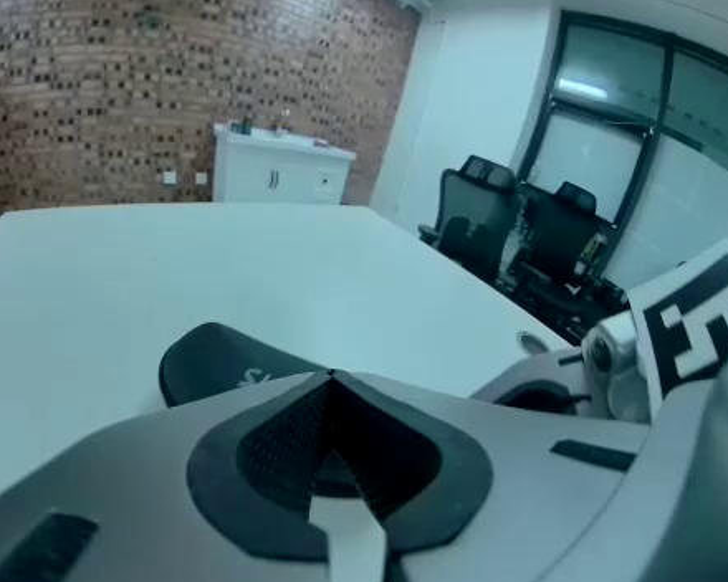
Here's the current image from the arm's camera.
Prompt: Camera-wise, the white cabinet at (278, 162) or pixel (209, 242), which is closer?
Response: pixel (209, 242)

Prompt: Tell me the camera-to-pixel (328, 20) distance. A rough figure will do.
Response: approximately 4 feet

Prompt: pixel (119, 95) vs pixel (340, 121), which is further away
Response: pixel (340, 121)

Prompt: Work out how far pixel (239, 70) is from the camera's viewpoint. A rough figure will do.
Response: approximately 4 feet

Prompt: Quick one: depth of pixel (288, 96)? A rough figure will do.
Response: approximately 5 feet

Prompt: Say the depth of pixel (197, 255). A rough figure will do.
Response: approximately 1 foot

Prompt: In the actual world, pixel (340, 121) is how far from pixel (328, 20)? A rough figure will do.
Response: approximately 3 feet

